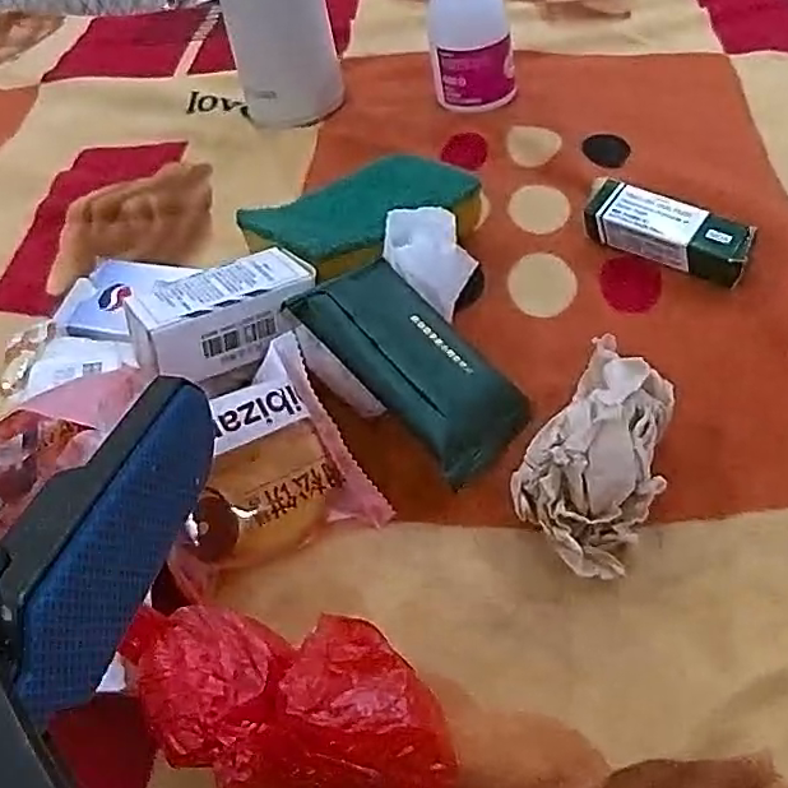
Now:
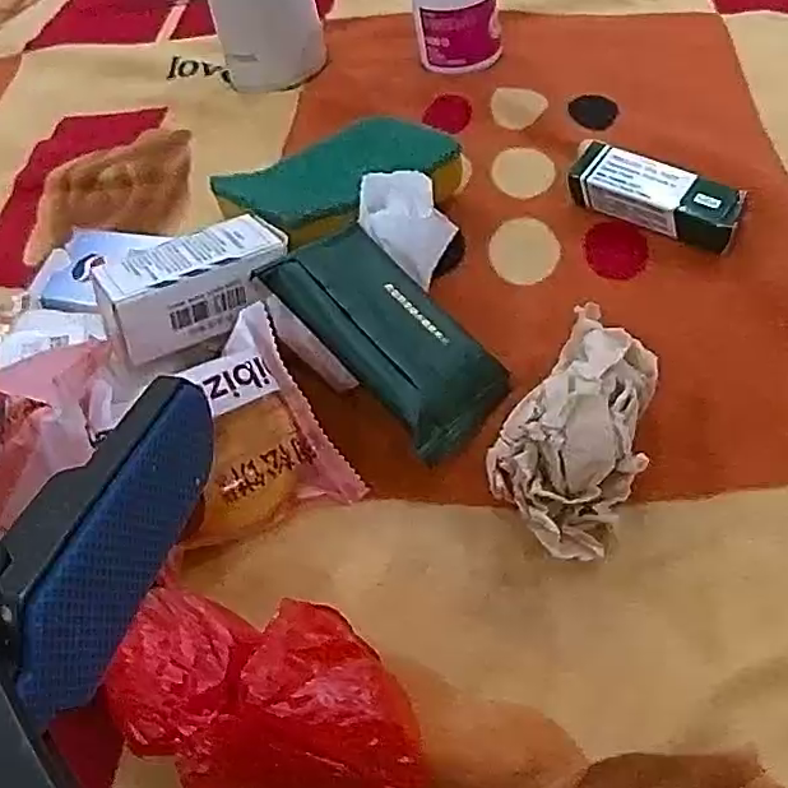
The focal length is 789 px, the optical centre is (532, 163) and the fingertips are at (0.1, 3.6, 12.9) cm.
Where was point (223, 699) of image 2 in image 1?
[262, 710]
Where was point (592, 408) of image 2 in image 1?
[613, 433]
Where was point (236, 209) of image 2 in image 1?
[263, 242]
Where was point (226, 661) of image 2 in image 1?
[265, 673]
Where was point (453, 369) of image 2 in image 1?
[476, 396]
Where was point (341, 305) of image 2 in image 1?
[368, 335]
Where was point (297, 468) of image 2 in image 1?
[328, 492]
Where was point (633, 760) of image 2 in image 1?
[653, 767]
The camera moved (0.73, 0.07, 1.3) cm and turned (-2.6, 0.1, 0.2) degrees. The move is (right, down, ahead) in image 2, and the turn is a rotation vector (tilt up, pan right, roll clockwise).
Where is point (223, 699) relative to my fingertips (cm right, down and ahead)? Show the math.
Same point in image 1: (262, 710)
Lens distortion: too large to triangulate
Depth ≈ 14.8 cm
Right of the camera ≈ -7.5 cm
Down from the camera ≈ 13.0 cm
Offset = (right, down, depth) - fingertips = (-7.5, 13.0, 14.8) - (0.1, 3.6, 12.9) = (-7.6, 9.4, 1.9) cm
If I closed now, would that point be between the fingertips? no
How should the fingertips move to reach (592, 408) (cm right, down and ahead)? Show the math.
Same point in image 1: (613, 433)
Lens distortion: too large to triangulate
Depth ≈ 21.9 cm
Right of the camera ≈ 1.7 cm
Down from the camera ≈ 7.0 cm
Offset = (right, down, depth) - fingertips = (1.7, 7.0, 21.9) - (0.1, 3.6, 12.9) = (1.6, 3.4, 9.0) cm
If I closed now, would that point be between the fingertips? no
